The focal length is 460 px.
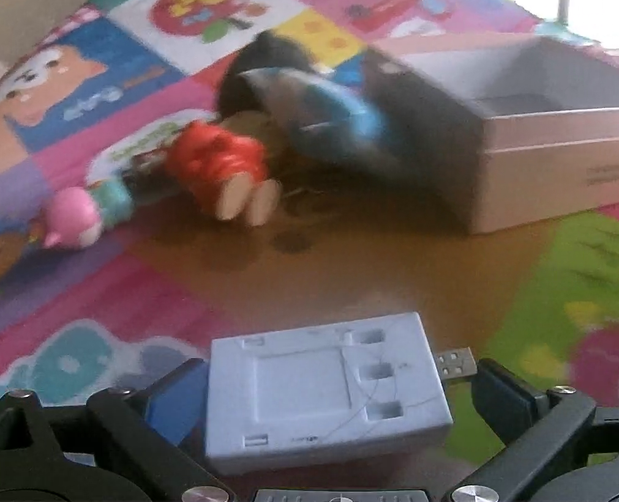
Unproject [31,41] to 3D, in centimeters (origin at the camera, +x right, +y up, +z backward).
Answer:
(-76.9, 56.8, -99.1)

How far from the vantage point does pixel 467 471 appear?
13.6 centimetres

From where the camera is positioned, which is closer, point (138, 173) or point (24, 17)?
point (138, 173)

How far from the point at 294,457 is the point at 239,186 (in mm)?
162

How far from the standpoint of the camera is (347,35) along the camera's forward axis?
517mm

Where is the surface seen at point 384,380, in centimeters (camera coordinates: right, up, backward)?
(2.0, -3.5, -12.0)

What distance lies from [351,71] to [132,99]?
239 mm

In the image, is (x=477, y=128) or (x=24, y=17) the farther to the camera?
(x=24, y=17)

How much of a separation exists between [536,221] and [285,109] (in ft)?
0.560

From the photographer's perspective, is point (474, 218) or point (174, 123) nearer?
point (474, 218)

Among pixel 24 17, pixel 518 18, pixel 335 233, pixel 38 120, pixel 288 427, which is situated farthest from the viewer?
pixel 24 17

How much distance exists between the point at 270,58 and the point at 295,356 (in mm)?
263

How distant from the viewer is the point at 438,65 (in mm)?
371

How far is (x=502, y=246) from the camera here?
22.9cm

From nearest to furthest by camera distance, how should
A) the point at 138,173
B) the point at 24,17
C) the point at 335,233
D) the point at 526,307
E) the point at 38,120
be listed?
the point at 526,307 < the point at 335,233 < the point at 138,173 < the point at 38,120 < the point at 24,17

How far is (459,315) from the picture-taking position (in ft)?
0.639

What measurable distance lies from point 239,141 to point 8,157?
0.850 feet

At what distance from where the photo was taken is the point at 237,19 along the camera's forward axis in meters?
0.509

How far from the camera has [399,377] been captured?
4.75 inches

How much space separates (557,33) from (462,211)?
535 mm

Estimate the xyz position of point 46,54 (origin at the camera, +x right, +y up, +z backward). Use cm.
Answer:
(-32.3, 23.7, -45.3)

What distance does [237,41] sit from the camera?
0.492 m

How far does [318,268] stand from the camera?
0.755ft
